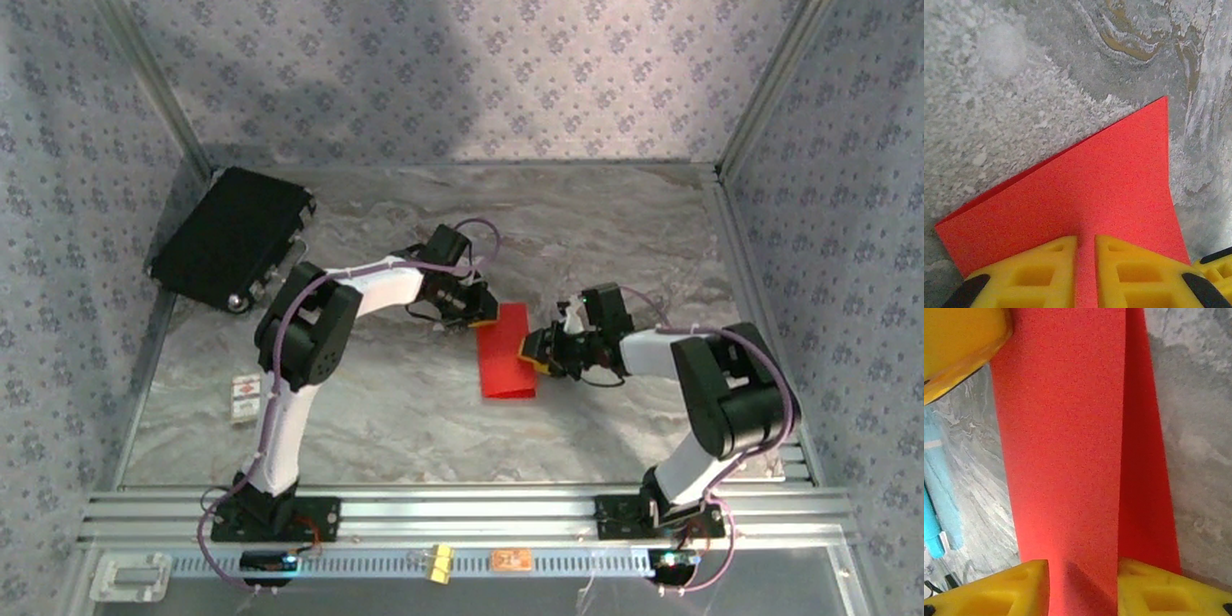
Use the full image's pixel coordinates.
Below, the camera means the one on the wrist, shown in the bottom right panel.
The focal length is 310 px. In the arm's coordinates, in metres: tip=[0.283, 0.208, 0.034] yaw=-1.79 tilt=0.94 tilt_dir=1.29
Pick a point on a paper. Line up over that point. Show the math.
Paper: pixel (1066, 425)
Where the gripper would land: (1105, 557)
Offset right in the picture ≈ -0.025 m
Offset up in the picture ≈ 0.038 m
Picture right, in the arm's axes = (cos(yaw), sin(yaw)) = (cos(-1.79), sin(-1.79)) = (-0.217, -0.976)
Picture up, in the arm's axes = (-sin(yaw), cos(yaw)) = (0.976, -0.217)
Move = offset right × picture right + offset up × picture up = -0.025 × (-0.217, -0.976) + 0.038 × (0.976, -0.217) = (0.043, 0.016) m
Target = tip + move = (0.283, 0.208) + (0.043, 0.016) = (0.326, 0.224) m
Distance to move = √(0.043² + 0.016²) = 0.046 m
Lined up before moving (within 0.02 m)? 0.046 ≥ 0.02, so no
